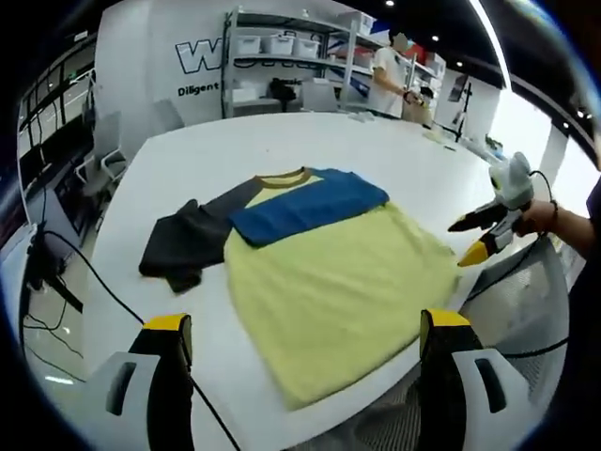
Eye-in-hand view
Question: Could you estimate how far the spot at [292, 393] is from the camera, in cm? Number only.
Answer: 14.3

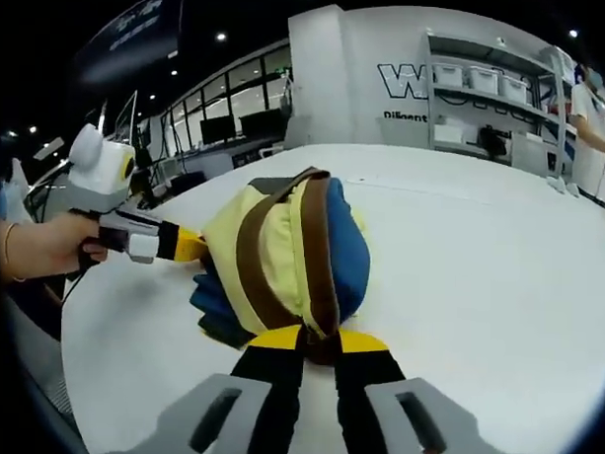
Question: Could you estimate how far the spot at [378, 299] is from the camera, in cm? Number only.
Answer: 14.9

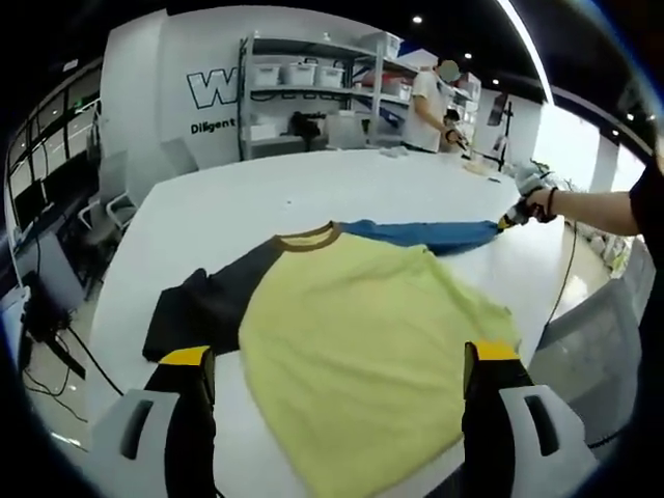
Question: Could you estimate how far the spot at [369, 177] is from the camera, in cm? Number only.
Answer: 75.2

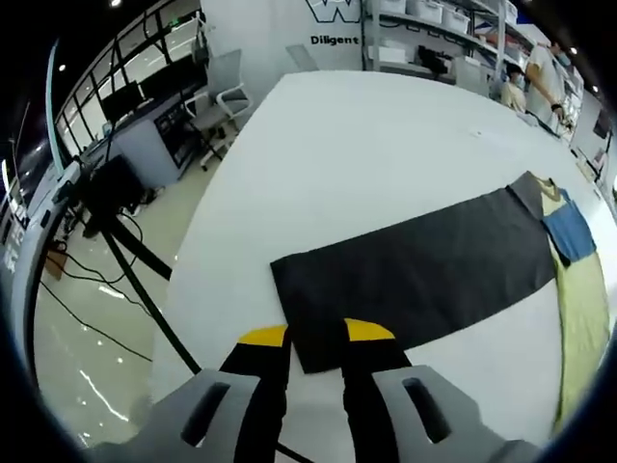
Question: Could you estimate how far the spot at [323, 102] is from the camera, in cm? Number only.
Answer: 37.9

